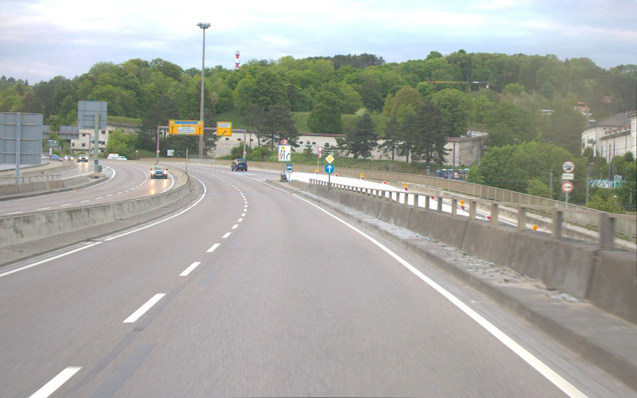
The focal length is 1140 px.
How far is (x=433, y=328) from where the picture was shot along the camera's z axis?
1176cm

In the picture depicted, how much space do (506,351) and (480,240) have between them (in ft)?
34.2

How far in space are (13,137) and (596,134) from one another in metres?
39.8

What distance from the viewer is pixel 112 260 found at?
21.0 m

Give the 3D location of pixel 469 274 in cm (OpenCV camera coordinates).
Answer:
(231, 119, 1713)

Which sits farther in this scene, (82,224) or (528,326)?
(82,224)

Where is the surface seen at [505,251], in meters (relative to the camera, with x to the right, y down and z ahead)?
(3.01, 0.90, 18.16)

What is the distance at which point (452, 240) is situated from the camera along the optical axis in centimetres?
2402

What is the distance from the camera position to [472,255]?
20378mm

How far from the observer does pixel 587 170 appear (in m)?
59.7

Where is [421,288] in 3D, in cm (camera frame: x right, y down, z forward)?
(149, 132, 1611)

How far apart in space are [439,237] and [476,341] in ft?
51.0

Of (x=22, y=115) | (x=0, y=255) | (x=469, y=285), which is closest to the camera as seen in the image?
(x=469, y=285)

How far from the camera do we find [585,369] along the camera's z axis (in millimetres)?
9247

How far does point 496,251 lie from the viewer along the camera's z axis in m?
18.9

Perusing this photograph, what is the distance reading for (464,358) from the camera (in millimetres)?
9845

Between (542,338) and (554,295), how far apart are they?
2546mm

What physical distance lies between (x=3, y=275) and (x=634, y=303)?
10401 millimetres

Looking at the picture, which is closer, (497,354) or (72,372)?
(72,372)

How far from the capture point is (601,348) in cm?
945

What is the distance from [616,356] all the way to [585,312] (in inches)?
106

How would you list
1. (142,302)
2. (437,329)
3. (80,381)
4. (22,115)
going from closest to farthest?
(80,381)
(437,329)
(142,302)
(22,115)

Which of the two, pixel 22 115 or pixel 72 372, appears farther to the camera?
pixel 22 115
